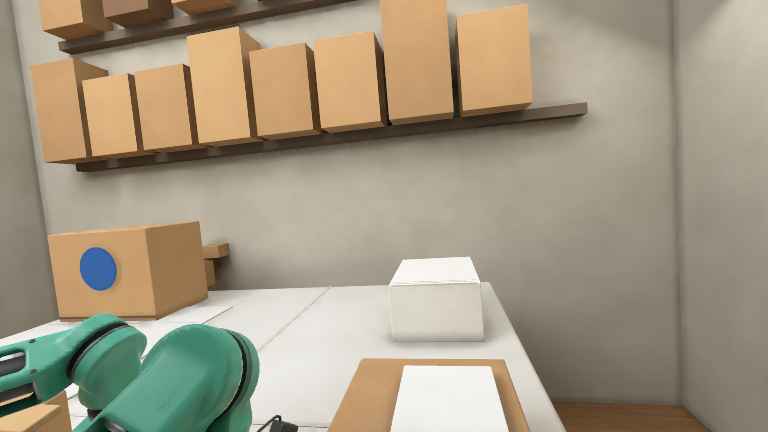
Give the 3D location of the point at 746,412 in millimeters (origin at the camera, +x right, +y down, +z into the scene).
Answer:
(1392, 754, 1274)

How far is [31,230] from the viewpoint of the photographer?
2135 mm

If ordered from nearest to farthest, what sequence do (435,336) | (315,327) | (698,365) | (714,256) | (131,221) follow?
(435,336) < (315,327) < (714,256) < (698,365) < (131,221)

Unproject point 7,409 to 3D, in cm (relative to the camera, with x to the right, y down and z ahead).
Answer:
(-44.2, 22.7, 39.0)

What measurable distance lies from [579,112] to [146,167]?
2.433 metres

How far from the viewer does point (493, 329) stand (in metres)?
1.003

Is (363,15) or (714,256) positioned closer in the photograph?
(714,256)

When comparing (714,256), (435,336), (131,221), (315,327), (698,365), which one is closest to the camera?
(435,336)

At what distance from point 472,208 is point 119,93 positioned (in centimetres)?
200.5

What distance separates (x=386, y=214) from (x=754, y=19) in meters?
1.569

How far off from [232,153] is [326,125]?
0.624 metres

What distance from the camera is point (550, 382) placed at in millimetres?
1731

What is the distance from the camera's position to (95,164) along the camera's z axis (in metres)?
2.025

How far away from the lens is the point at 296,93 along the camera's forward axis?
1636 millimetres

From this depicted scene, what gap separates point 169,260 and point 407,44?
1.415 m

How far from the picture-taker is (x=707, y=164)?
1375 millimetres

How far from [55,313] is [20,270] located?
0.362 metres

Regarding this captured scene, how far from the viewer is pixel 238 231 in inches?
77.63

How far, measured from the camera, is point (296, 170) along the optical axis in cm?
187.9

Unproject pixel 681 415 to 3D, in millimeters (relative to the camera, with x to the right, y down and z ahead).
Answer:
(1403, 941, 1565)

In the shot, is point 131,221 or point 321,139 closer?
point 321,139

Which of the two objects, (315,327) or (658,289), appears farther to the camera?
(658,289)

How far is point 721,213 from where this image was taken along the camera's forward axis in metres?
1.323
